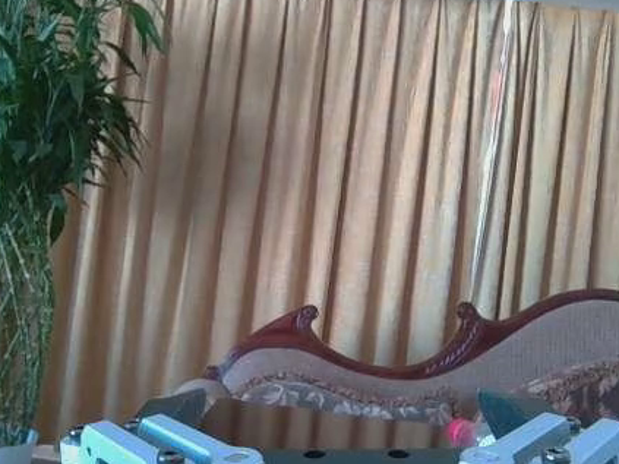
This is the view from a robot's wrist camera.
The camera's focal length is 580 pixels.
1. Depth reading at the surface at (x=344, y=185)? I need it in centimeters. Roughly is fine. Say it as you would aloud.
two hundred sixty-three centimetres
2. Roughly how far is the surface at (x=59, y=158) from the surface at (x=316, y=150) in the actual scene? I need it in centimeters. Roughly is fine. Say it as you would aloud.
one hundred thirteen centimetres
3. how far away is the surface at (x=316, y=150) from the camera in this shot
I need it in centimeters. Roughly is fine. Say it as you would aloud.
two hundred sixty-five centimetres
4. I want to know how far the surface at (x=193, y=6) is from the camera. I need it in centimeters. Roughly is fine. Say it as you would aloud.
two hundred seventy centimetres
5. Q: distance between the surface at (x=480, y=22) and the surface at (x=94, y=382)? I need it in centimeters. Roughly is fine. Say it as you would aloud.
two hundred thirty-nine centimetres
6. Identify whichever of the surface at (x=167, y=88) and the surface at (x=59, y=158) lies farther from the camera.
the surface at (x=167, y=88)
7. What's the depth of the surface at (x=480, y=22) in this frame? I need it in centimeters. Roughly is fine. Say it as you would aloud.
two hundred sixty-five centimetres
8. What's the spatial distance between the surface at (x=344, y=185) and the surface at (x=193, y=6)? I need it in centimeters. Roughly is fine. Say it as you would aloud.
one hundred seven centimetres
